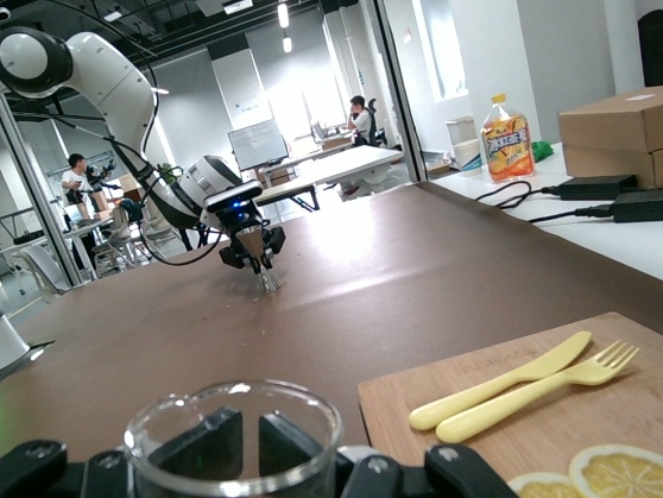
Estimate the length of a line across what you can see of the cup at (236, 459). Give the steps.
True size ≈ 4.6 cm
Edge pixels: (130, 459), (334, 459)
Apparent size = 334 - 130 = 204 px
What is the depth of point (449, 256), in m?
0.71
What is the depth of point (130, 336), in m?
0.82
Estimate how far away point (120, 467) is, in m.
0.11
